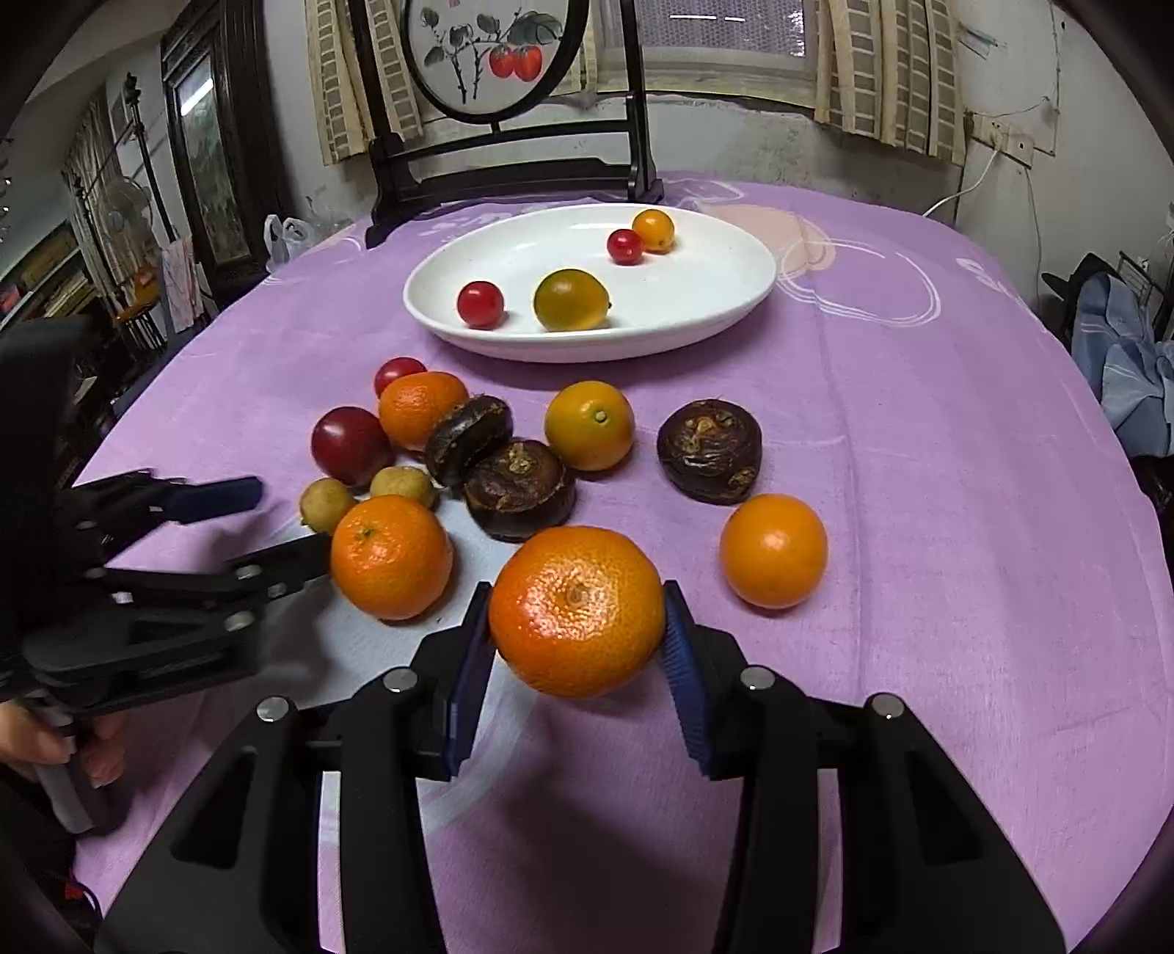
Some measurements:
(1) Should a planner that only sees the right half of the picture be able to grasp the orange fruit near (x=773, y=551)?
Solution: yes
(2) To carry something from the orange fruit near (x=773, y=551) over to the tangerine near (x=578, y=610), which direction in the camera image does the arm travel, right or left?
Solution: left
